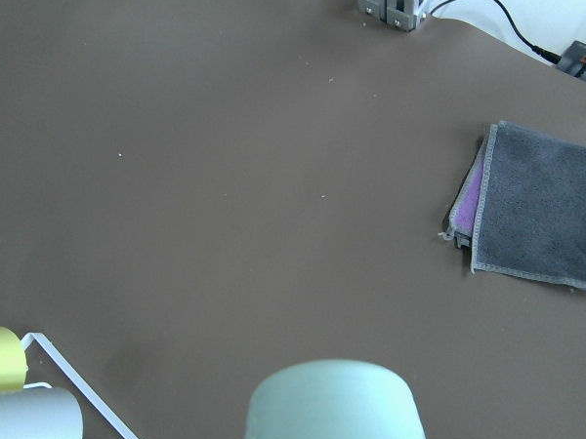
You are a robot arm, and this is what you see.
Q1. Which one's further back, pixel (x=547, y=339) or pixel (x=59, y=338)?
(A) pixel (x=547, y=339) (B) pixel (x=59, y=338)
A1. B

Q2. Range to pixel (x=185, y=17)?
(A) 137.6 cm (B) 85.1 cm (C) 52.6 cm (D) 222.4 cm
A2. C

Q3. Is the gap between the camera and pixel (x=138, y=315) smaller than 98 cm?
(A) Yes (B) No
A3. A

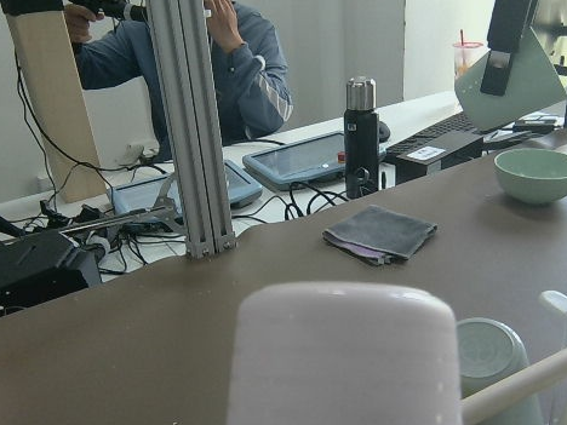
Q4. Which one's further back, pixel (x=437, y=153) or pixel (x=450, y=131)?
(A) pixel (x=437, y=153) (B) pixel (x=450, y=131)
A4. B

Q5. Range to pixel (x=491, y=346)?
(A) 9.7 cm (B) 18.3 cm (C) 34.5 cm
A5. C

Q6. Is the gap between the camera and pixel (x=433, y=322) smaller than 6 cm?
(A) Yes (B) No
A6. B

